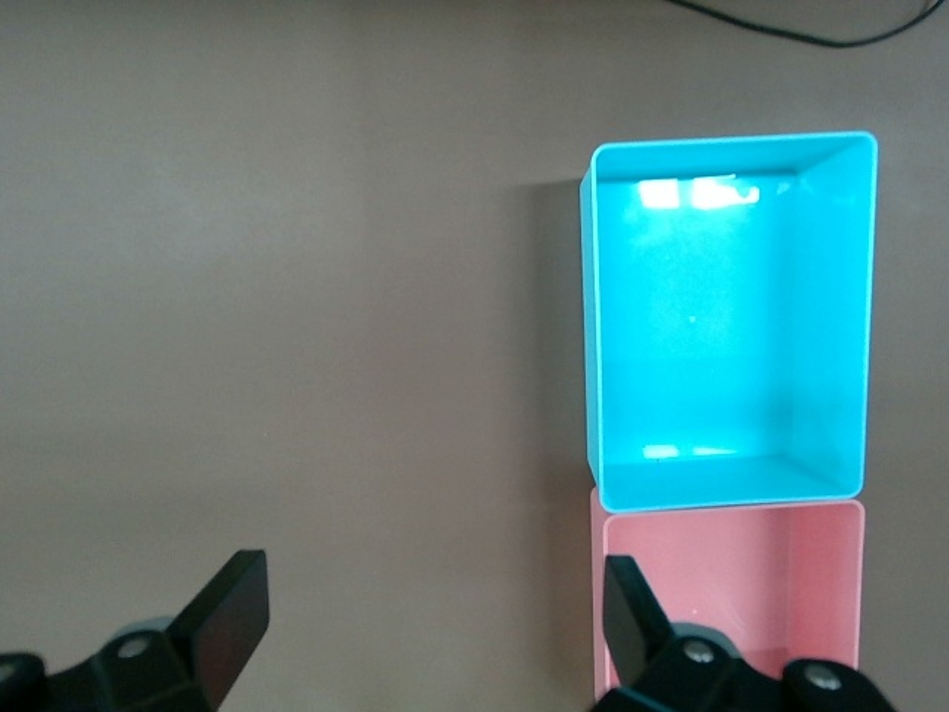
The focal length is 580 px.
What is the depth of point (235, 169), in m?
0.567
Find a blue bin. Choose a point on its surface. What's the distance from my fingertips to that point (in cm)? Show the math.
Where the fingertips would meet: pixel (440, 567), depth ≈ 16.4 cm
Blue bin: pixel (730, 245), depth ≈ 58.3 cm
Ahead = object depth - fingertip depth = 58.3 - 16.4 = 41.9 cm
Right of the fingertips ≈ 26.8 cm
Down from the fingertips ≈ -17.5 cm
Straight-line distance = sqrt(ahead^2 + right^2 + down^2) = sqrt(41.9^2 + 26.8^2 + (-17.5)^2) = 52.7 cm
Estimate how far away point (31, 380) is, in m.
0.590
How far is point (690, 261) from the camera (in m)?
0.585
